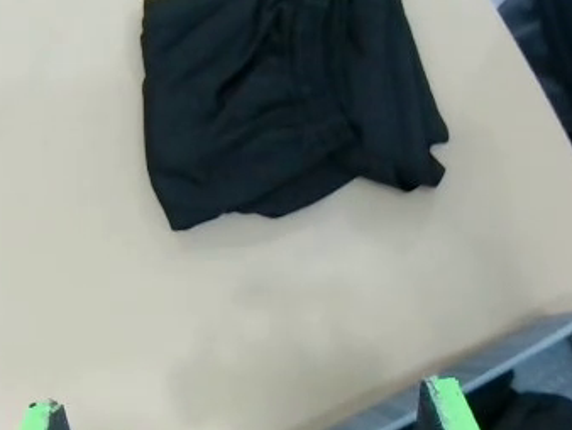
**Question:** Tell me if the surface at [376, 31] is nearer to the camera than 300 millimeters.
(1) Yes
(2) No
**Answer:** (2) No

**Question:** Has the surface at [462, 180] got more than 700 millimeters of space between it and the camera?
(1) No
(2) Yes
**Answer:** (1) No

**Question:** Depth estimate for the surface at [286, 55], please.
(1) 504 millimeters
(2) 162 millimeters
(3) 887 millimeters
(4) 286 millimeters
**Answer:** (1) 504 millimeters

**Question:** Quick check: how far is the surface at [357, 400] from the surface at [376, 31]?
(1) 452 millimeters
(2) 317 millimeters
**Answer:** (2) 317 millimeters

